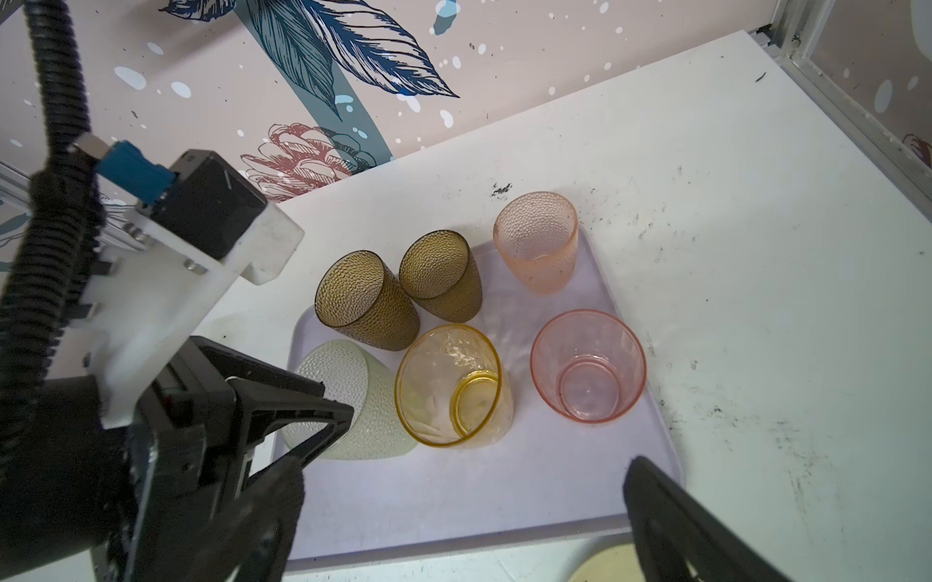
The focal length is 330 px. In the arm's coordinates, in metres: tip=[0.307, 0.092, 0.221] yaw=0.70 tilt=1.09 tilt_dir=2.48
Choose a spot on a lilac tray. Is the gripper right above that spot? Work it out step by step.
Lilac tray: at (535, 488)
Going straight down, the gripper lands at: (559, 498)
Error right in the image ≈ -0.018 m
Error up in the image ≈ 0.007 m
Image right, in the arm's axes = (cos(yaw), sin(yaw)) = (cos(0.70), sin(0.70)) = (0.765, 0.644)
Image up, in the arm's axes = (-sin(yaw), cos(yaw)) = (-0.644, 0.765)
Move = error right · image right + error up · image up = -0.018 · (0.765, 0.644) + 0.007 · (-0.644, 0.765) = (-0.018, -0.006) m
Goal = tip + move = (0.307, 0.092) + (-0.018, -0.006) = (0.289, 0.086) m
Length of the move = √((-0.018)² + (-0.006)²) = 0.019 m
Lined up (within 0.02 m)? 0.019 < 0.02, so yes
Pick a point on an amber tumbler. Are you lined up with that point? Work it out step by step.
Amber tumbler: at (386, 330)
Going straight down, the gripper lands at: (559, 498)
Error right in the image ≈ -0.133 m
Error up in the image ≈ 0.132 m
Image right, in the arm's axes = (cos(yaw), sin(yaw)) = (cos(0.70), sin(0.70)) = (0.765, 0.644)
Image up, in the arm's axes = (-sin(yaw), cos(yaw)) = (-0.644, 0.765)
Move = error right · image right + error up · image up = -0.133 · (0.765, 0.644) + 0.132 · (-0.644, 0.765) = (-0.187, 0.015) m
Goal = tip + move = (0.307, 0.092) + (-0.187, 0.015) = (0.120, 0.107) m
Length of the move = √((-0.187)² + 0.015²) = 0.188 m
Lined up (within 0.02 m)? 0.188 ≥ 0.02, so no
